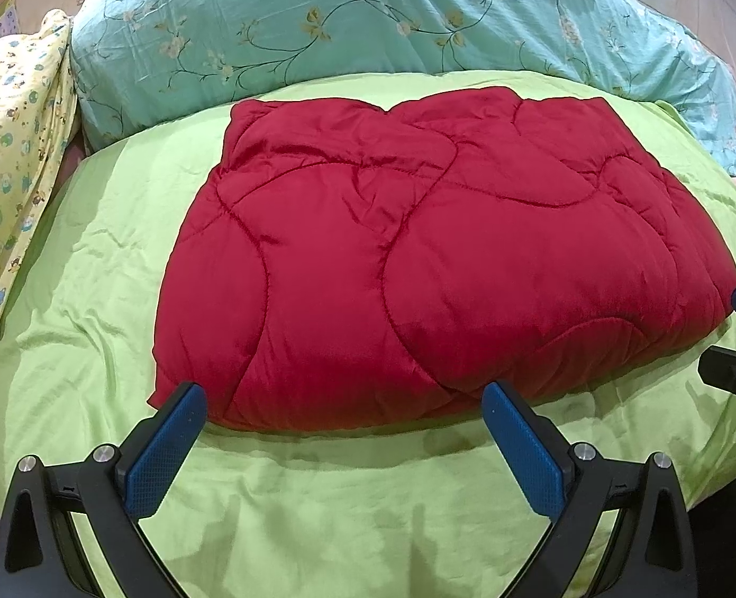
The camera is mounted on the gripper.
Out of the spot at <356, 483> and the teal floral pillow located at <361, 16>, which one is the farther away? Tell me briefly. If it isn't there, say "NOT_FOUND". The teal floral pillow located at <361, 16>, I'd say.
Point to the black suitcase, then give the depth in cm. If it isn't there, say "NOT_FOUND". NOT_FOUND
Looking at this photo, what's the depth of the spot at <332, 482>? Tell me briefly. About 18.1 centimeters.
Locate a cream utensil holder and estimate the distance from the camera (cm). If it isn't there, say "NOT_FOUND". NOT_FOUND
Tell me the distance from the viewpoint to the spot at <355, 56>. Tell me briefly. Close to 47.5 centimeters.
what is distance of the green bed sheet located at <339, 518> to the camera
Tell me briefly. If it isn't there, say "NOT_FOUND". Depth: 16.8 centimeters.
